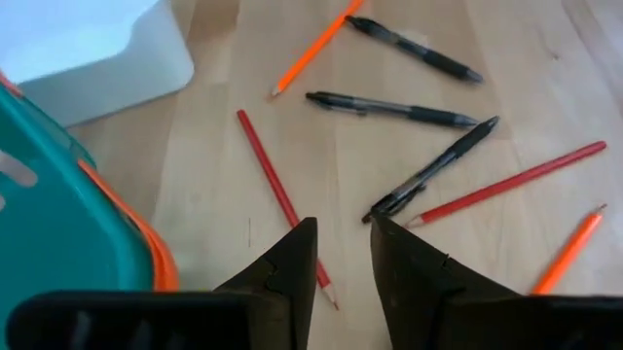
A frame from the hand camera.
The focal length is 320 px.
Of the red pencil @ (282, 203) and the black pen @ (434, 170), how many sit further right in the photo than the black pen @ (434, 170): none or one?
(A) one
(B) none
B
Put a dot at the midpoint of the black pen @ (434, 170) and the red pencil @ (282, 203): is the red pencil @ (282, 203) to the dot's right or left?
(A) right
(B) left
B
